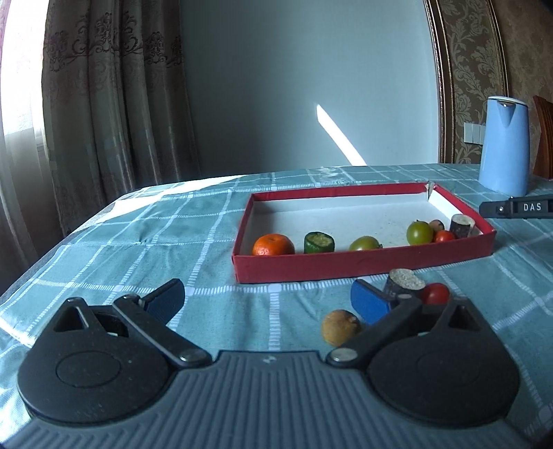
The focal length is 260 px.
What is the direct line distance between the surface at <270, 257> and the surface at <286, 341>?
About 8.1 centimetres

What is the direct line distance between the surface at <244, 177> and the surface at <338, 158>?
About 65.9 centimetres

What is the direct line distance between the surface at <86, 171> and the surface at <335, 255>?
About 88.7 centimetres

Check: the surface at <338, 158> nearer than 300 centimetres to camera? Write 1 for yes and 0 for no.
1

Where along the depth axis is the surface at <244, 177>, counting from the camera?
About 67.0 centimetres

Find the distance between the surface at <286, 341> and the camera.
About 18.3 centimetres

